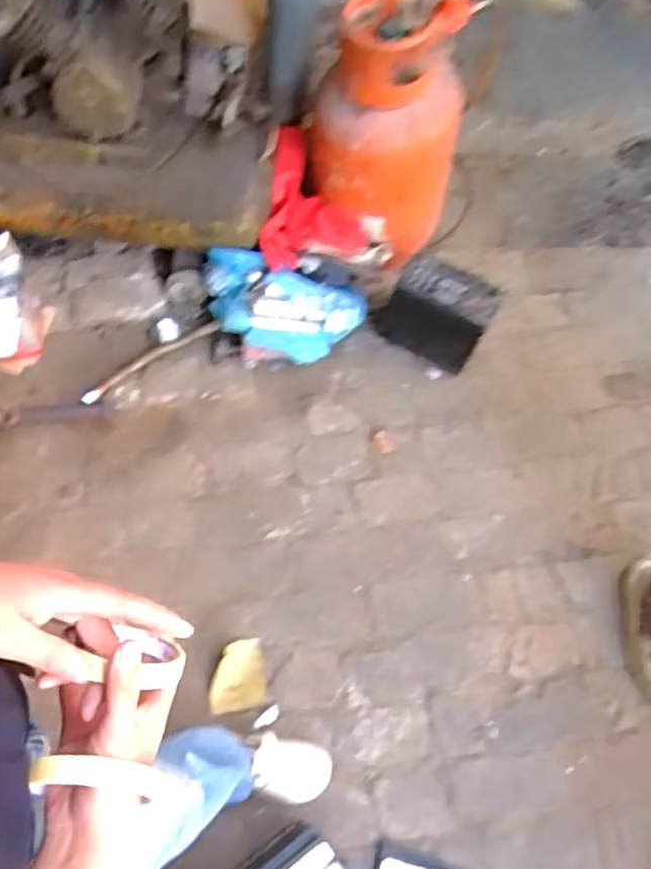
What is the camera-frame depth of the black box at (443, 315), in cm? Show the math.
Edge pixels: (393, 286), (481, 338)
Actual size across the view ≈ 24.5 cm
Apparent size = √((481 - 393)² + (338 - 286)²) = 102 px
Focal length ≈ 670 px
Distance = focal length · actual size / apparent size = 670 · 24.5 / 102 = 160.9 cm
